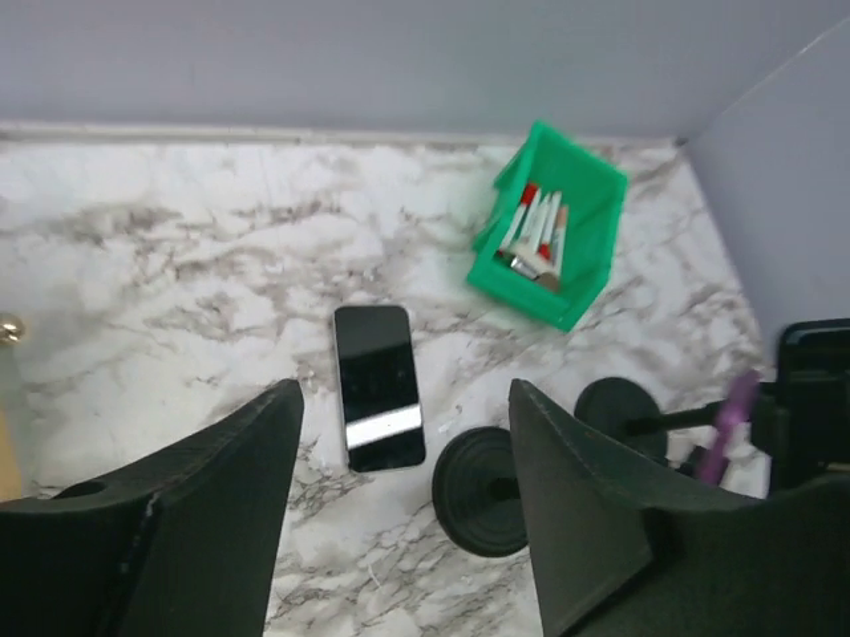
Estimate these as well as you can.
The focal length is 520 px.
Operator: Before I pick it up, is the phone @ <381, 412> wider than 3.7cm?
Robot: yes
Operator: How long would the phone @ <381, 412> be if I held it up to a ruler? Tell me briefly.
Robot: close to 14.3cm
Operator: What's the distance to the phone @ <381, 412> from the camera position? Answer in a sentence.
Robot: It's 44.6cm away.
